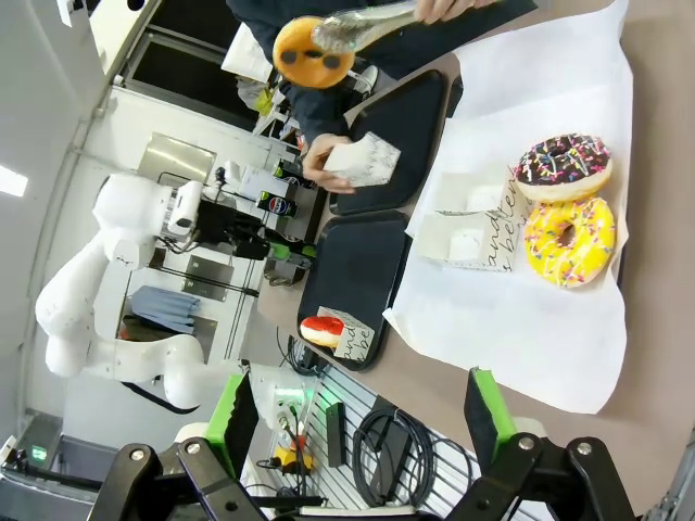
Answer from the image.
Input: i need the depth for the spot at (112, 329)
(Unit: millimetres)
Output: ~3827 mm
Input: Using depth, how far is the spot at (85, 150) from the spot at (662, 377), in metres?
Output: ~4.840 m
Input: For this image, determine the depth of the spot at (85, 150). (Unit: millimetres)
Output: ~3579 mm
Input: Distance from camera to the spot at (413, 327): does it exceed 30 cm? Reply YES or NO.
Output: YES
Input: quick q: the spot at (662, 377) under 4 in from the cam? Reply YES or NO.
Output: NO
